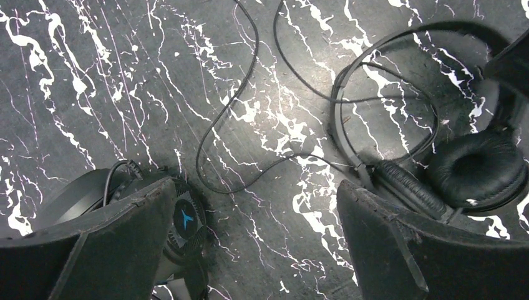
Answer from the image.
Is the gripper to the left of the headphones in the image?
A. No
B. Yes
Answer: B.
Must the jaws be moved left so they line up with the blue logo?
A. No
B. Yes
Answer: B.
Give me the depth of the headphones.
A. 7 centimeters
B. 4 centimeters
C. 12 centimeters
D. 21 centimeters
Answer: D.
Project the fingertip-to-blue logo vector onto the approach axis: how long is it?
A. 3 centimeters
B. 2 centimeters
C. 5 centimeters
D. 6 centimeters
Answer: A.
